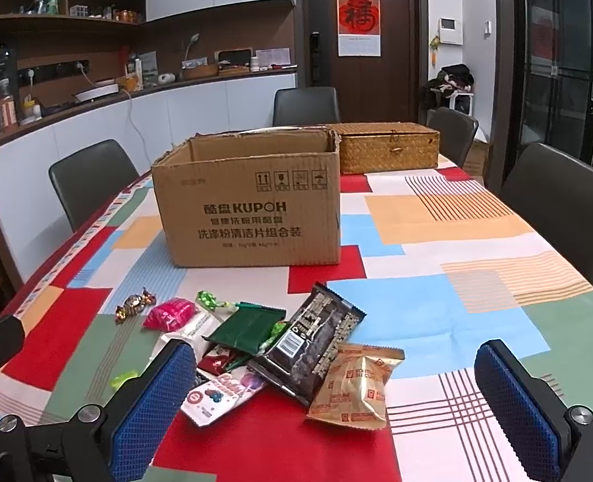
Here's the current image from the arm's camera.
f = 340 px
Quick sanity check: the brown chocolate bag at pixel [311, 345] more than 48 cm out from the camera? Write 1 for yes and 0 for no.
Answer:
0
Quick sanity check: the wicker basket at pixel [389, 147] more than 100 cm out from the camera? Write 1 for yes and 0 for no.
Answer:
0
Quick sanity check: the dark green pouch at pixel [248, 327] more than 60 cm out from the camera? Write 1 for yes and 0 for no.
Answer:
0
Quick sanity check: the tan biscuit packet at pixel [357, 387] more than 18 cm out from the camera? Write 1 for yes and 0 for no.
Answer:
1
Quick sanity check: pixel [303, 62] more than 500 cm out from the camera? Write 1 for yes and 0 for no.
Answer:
0
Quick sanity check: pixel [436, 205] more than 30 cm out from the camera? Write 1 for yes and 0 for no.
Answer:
1
